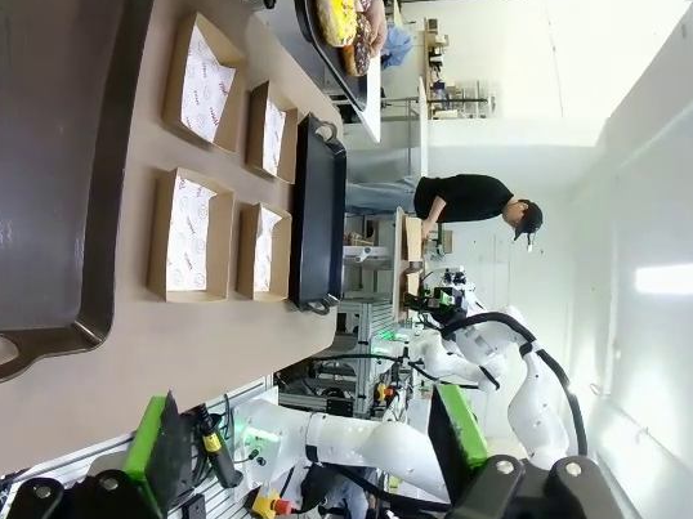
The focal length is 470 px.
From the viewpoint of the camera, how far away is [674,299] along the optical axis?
2.295 m

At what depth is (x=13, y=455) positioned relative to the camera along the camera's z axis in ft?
0.931

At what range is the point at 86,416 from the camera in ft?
1.224

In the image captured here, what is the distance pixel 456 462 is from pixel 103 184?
1.252 ft

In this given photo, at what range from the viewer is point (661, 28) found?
2938 mm

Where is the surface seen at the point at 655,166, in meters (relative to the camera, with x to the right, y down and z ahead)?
(2.054, -0.594, 2.582)

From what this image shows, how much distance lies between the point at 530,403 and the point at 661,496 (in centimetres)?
212.4

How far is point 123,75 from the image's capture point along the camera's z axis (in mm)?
383

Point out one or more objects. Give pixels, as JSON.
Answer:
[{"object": "small black tray", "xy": [325, 53]}]

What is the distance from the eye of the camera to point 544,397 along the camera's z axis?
0.897 metres

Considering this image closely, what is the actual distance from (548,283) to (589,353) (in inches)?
36.23

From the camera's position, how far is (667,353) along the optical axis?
2.311 m

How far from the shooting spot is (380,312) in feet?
8.659

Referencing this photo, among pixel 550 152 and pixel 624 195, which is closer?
pixel 624 195

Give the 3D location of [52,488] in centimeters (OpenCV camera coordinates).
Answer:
(-6.4, 5.1, 7.9)

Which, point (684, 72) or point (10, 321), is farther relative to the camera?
point (684, 72)

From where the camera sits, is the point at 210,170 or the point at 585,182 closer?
the point at 210,170

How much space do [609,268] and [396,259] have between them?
2.192m
